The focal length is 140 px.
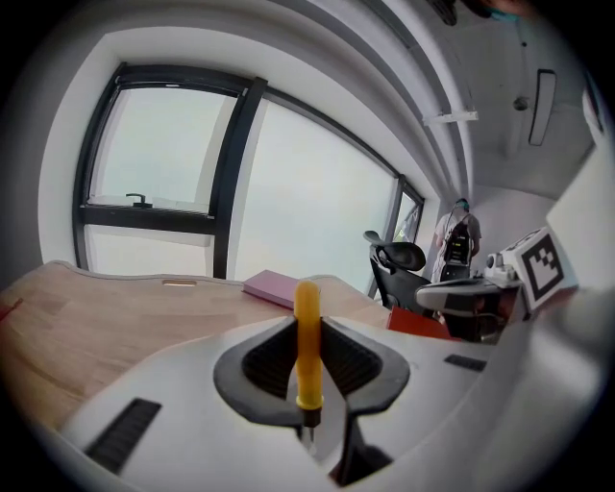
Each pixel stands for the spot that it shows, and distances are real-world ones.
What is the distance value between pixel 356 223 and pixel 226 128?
124.6cm

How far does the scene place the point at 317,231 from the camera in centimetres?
113.5

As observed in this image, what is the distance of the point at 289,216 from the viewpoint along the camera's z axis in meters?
0.984

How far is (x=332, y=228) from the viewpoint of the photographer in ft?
3.963

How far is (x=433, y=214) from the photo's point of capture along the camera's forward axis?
1.786 metres

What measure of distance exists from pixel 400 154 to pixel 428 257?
1669mm

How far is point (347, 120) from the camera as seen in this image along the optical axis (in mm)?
847

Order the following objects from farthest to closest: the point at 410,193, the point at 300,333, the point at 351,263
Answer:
the point at 410,193, the point at 351,263, the point at 300,333

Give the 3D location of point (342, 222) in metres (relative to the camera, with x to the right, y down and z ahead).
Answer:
(0.322, -0.202, 1.253)

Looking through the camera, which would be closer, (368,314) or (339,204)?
(368,314)

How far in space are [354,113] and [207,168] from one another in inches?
38.88

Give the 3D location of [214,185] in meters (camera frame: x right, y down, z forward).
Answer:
(-0.459, -0.298, 0.628)

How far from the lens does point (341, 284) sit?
0.665 m

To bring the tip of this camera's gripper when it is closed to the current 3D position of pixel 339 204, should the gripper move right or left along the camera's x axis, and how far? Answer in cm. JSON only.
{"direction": "right", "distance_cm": 27.5}

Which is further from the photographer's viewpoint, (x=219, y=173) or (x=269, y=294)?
(x=219, y=173)

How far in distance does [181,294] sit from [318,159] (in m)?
1.108

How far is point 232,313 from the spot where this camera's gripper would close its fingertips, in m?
0.321

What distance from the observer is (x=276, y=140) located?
0.799 m

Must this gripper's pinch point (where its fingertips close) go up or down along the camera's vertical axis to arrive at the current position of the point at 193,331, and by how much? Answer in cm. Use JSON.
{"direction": "down", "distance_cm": 13.1}

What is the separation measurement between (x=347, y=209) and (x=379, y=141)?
0.659 meters

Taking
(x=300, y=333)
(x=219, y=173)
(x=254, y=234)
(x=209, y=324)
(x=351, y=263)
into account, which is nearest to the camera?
(x=300, y=333)

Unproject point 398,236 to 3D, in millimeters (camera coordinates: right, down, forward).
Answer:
(1415, -128, 2009)

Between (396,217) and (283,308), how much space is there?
1.712 m

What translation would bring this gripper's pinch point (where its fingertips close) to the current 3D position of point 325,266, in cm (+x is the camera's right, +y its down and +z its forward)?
(16.2, 13.9, 116.8)

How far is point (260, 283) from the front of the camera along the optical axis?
46.5cm

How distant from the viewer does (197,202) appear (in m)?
0.673
